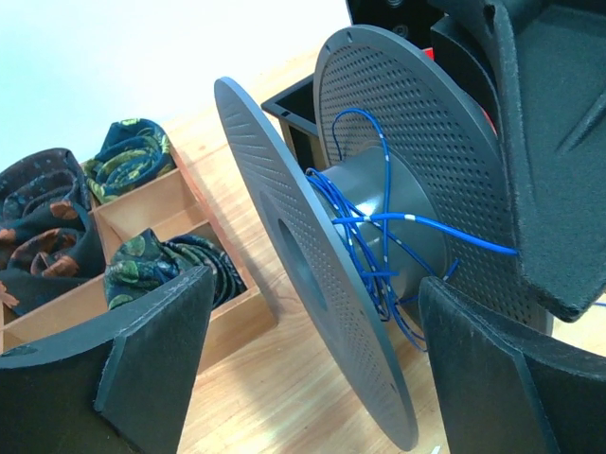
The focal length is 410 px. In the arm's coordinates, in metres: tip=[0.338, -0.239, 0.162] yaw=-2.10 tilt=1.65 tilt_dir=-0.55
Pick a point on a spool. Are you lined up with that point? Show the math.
Spool: pixel (449, 151)
Going straight down, the gripper lands at: (364, 425)
Gap right in the picture ≈ 0.055 m
Gap up in the picture ≈ 0.040 m
Picture right, in the arm's axes = (cos(yaw), sin(yaw)) = (cos(-2.10), sin(-2.10)) = (-0.505, -0.863)
Picture up, in the arm's axes = (-sin(yaw), cos(yaw)) = (0.863, -0.505)
Move = gap right × picture right + gap up × picture up = 0.055 × (-0.505, -0.863) + 0.040 × (0.863, -0.505) = (0.007, -0.068) m
Goal = tip + move = (0.338, -0.239) + (0.007, -0.068) = (0.345, -0.307) m
Length of the move = √(0.007² + (-0.068)²) = 0.068 m
Lined up (within 0.02 m)? 0.068 ≥ 0.02, so no
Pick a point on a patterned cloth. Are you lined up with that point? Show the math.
Patterned cloth: pixel (134, 160)
Going straight down, the gripper lands at: (364, 425)
Gap right in the picture ≈ -0.216 m
Gap up in the picture ≈ 0.255 m
Picture right, in the arm's axes = (cos(yaw), sin(yaw)) = (cos(-2.10), sin(-2.10)) = (-0.505, -0.863)
Picture up, in the arm's axes = (-sin(yaw), cos(yaw)) = (0.863, -0.505)
Move = gap right × picture right + gap up × picture up = -0.216 × (-0.505, -0.863) + 0.255 × (0.863, -0.505) = (0.329, 0.058) m
Goal = tip + move = (0.338, -0.239) + (0.329, 0.058) = (0.667, -0.181) m
Length of the move = √(0.329² + 0.058²) = 0.334 m
Lined up (within 0.02 m)? 0.334 ≥ 0.02, so no
